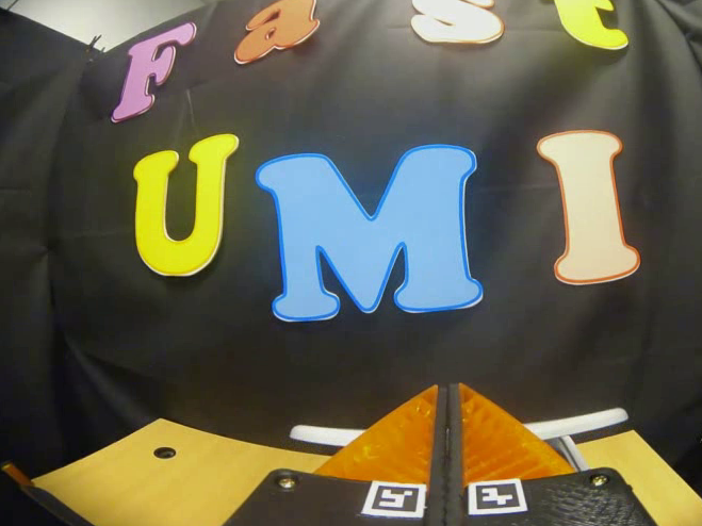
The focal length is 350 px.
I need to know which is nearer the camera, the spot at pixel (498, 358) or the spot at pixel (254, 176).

The spot at pixel (498, 358)

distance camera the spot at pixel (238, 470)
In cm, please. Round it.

About 51 centimetres

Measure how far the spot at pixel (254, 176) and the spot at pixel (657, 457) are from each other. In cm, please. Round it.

About 95 centimetres

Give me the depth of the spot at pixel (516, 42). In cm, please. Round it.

About 45 centimetres

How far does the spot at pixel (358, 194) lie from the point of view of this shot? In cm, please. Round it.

About 52 centimetres

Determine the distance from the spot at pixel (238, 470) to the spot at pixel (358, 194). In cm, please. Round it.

About 62 centimetres

